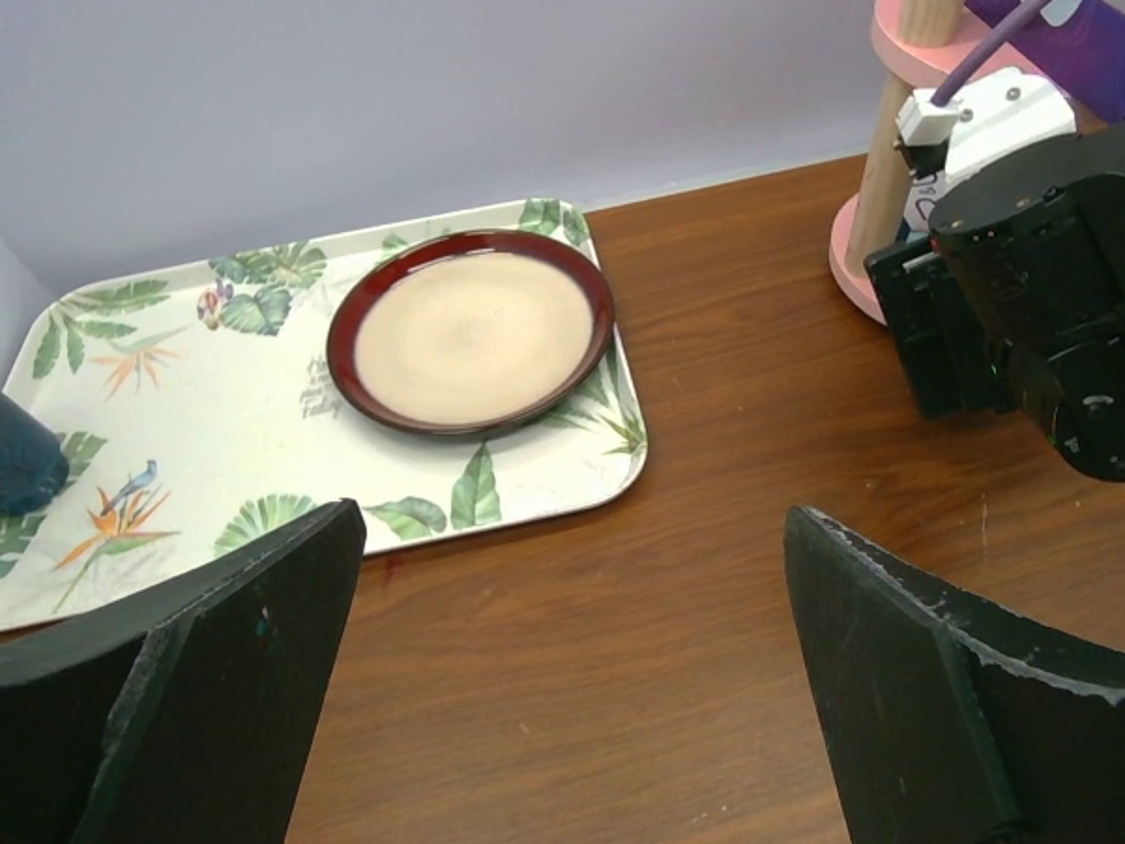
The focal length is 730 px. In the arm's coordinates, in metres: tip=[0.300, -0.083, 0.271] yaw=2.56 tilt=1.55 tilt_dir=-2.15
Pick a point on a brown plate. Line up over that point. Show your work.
Brown plate: pixel (452, 320)
Where the gripper would land: (643, 805)
Error right in the image ≈ -0.127 m
Error up in the image ≈ 0.316 m
Image right, in the arm's axes = (cos(yaw), sin(yaw)) = (cos(2.56), sin(2.56)) = (-0.836, 0.549)
Image up, in the arm's axes = (-sin(yaw), cos(yaw)) = (-0.549, -0.836)
Move = error right × image right + error up × image up = -0.127 × (-0.836, 0.549) + 0.316 × (-0.549, -0.836) = (-0.067, -0.334) m
New position = tip + move = (0.300, -0.083) + (-0.067, -0.334) = (0.233, -0.417) m
Length of the move = √((-0.067)² + (-0.334)²) = 0.341 m
Lined up before the move (within 0.02 m)? 0.341 ≥ 0.02, so no
